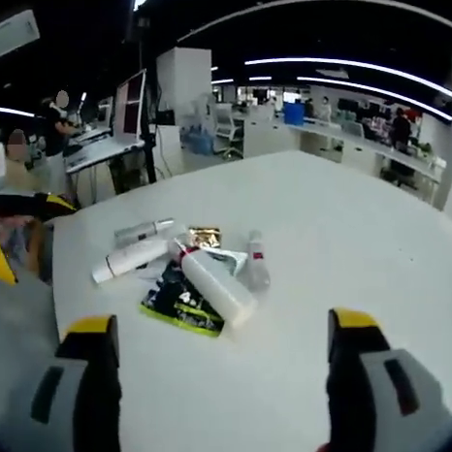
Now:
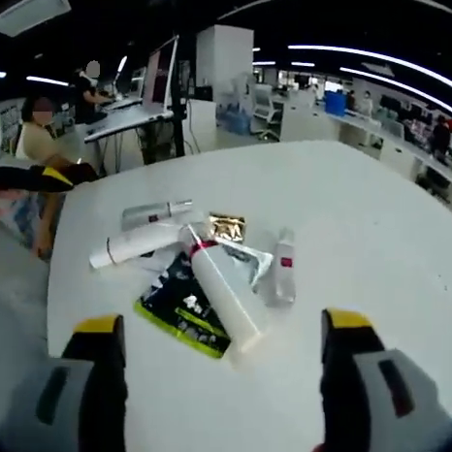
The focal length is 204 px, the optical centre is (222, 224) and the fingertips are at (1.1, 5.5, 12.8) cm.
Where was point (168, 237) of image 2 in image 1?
[159, 248]
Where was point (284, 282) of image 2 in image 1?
[258, 270]
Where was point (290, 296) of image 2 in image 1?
[265, 279]
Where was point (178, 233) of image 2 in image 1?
[167, 245]
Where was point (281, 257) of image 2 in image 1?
[253, 253]
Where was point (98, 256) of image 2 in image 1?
[100, 271]
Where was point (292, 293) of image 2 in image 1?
[266, 277]
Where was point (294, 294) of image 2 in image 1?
[268, 277]
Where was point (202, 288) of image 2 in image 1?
[194, 285]
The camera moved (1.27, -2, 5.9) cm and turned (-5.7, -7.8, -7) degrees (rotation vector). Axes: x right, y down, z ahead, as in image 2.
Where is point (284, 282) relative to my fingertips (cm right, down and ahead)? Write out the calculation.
Same point in image 1: (258, 270)
Lens distortion: too large to triangulate
Depth ≈ 21.3 cm
Right of the camera ≈ 7.0 cm
Down from the camera ≈ 6.5 cm
From the fingertips = (right, down, depth) - fingertips = (7.0, 6.5, 21.3) - (1.1, 5.5, 12.8) = (5.9, 1.0, 8.5) cm
Would the fingertips close on that exact spot? no
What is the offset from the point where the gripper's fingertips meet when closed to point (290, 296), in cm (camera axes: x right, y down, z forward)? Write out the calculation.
Same point in image 1: (265, 279)
Lens distortion: too large to triangulate
Depth ≈ 19.9 cm
Right of the camera ≈ 7.3 cm
Down from the camera ≈ 7.6 cm
From the fingertips = (right, down, depth) - fingertips = (7.3, 7.6, 19.9) - (1.1, 5.5, 12.8) = (6.2, 2.1, 7.1) cm
Would the fingertips close on that exact spot? no
